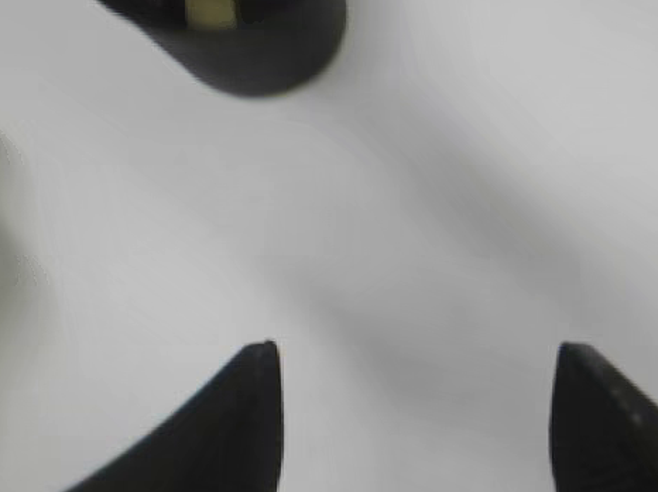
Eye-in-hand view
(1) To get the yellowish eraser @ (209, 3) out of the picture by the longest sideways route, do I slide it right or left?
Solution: right
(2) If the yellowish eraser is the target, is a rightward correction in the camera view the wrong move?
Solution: yes
